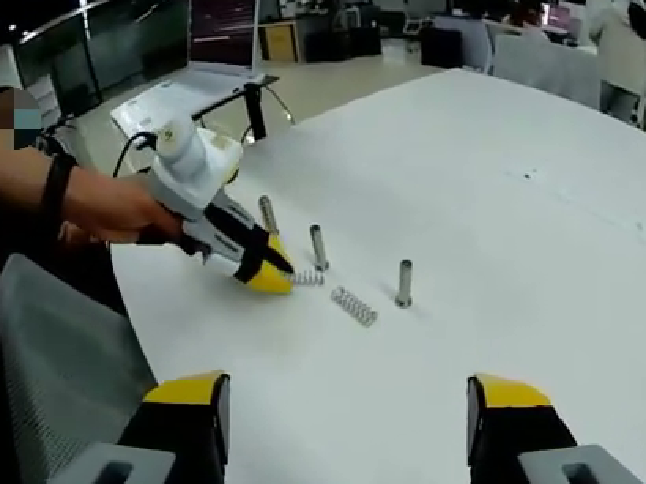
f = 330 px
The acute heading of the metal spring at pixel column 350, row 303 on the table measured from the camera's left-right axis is 51°.
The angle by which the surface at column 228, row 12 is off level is 77°.
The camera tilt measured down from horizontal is 41°.
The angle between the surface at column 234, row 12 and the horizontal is 77°.
